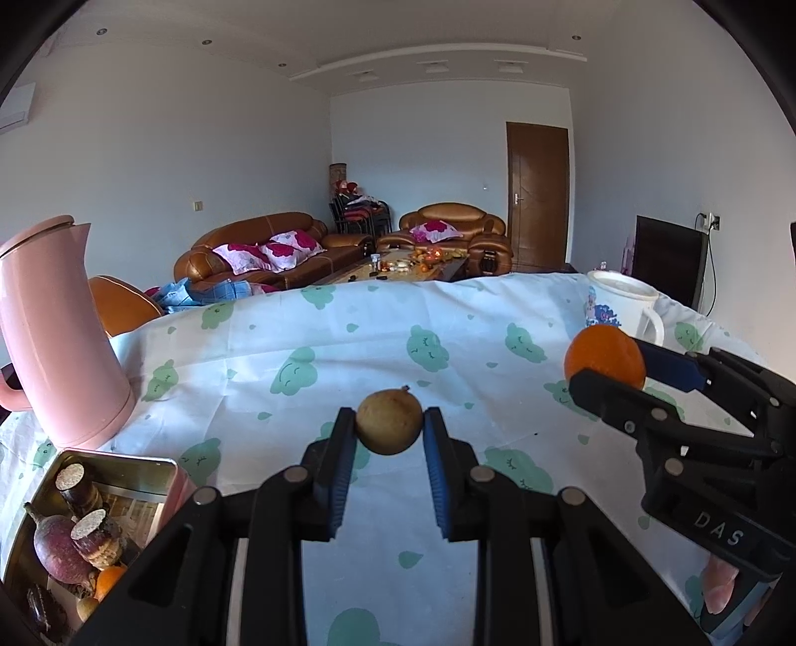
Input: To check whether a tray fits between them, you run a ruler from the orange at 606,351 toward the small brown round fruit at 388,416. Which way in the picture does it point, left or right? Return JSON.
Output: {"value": "left"}
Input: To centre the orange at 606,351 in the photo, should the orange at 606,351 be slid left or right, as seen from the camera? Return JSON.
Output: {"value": "left"}
